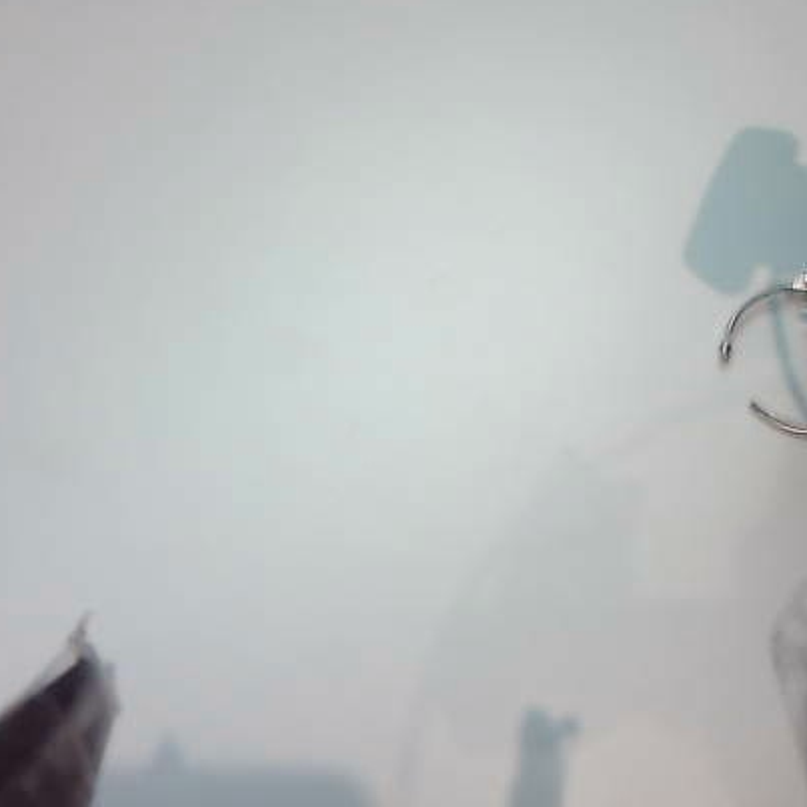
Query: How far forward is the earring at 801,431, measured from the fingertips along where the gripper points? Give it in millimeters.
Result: 167
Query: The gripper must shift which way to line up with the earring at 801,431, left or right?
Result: right
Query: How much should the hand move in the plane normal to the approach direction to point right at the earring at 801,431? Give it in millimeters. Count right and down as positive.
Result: [89, 85]
